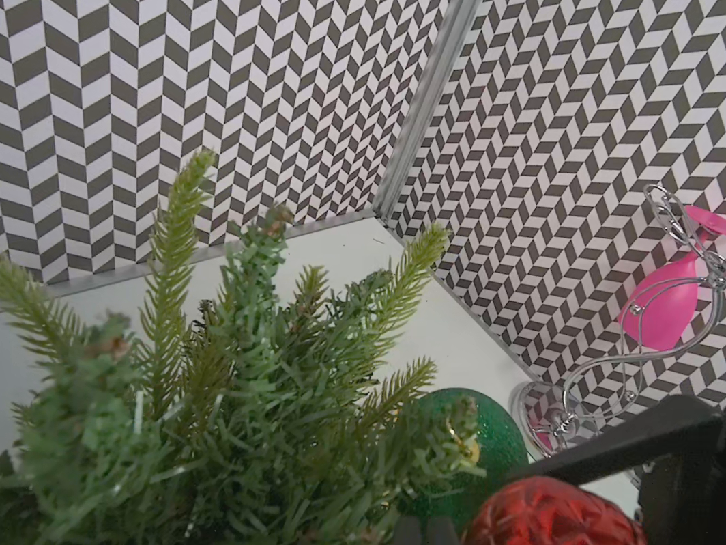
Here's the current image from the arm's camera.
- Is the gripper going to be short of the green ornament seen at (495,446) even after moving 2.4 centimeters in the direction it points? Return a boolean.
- True
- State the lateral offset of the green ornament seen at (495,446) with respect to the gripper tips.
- Right: 1.4 inches
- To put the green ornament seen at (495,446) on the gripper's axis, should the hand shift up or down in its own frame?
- Down
